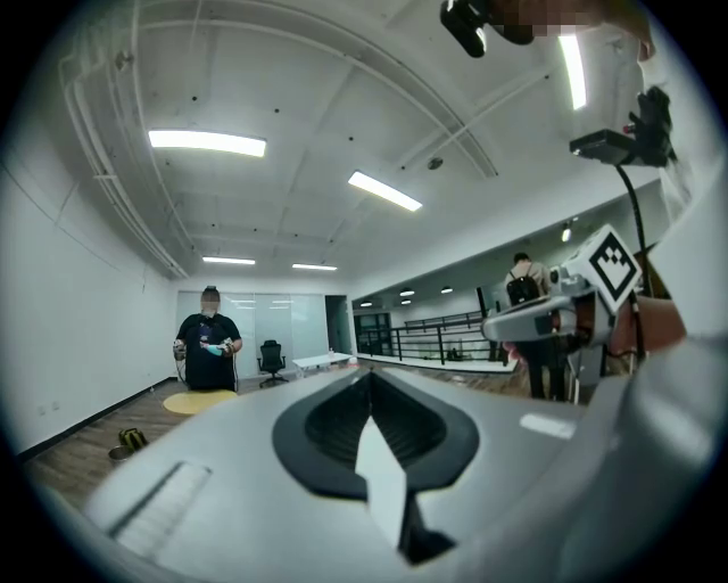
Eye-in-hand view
estimated 3D distance, point (248, 170) to point (468, 171): 13 feet
deeper of point (248, 170) and point (319, 289): point (319, 289)
more distant of point (468, 171) / point (431, 356): point (431, 356)
point (371, 293) observed depth: 17 feet
depth at point (347, 208): 12 feet
point (410, 226) depth from viewpoint: 13 feet
